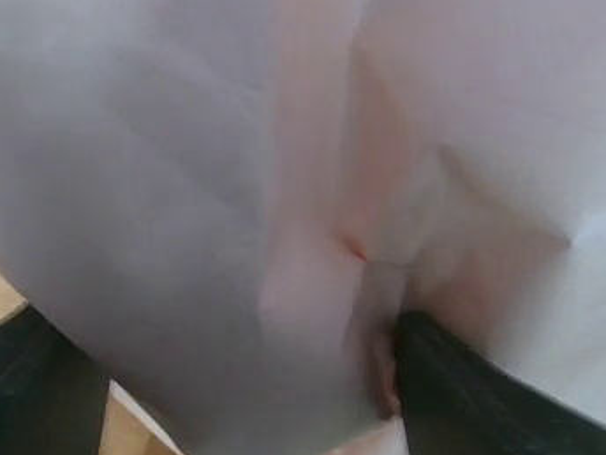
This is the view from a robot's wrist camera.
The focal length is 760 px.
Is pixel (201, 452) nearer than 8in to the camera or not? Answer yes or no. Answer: Yes
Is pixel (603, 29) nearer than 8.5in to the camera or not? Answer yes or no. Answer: Yes
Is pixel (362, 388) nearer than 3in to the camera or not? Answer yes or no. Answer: No
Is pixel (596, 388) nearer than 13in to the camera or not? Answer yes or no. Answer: Yes
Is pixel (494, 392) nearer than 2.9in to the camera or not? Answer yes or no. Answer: No
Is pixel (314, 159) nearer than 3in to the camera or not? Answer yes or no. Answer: No
